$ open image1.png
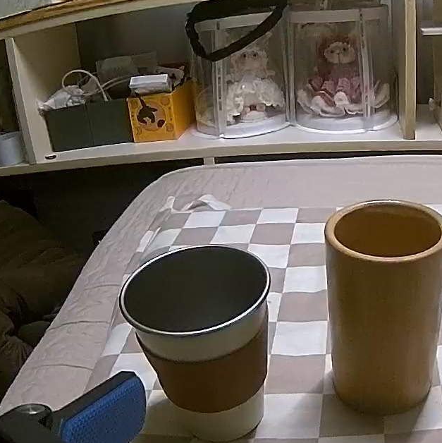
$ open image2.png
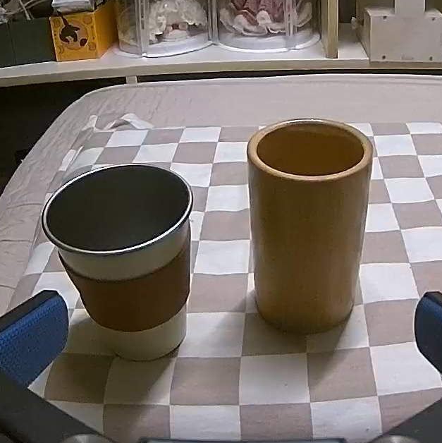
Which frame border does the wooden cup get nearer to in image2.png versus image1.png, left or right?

left

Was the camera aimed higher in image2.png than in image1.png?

no

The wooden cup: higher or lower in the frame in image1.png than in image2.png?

lower

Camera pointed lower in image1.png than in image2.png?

no

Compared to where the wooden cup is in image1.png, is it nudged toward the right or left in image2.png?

left

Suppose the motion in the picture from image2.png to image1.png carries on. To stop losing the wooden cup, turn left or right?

right

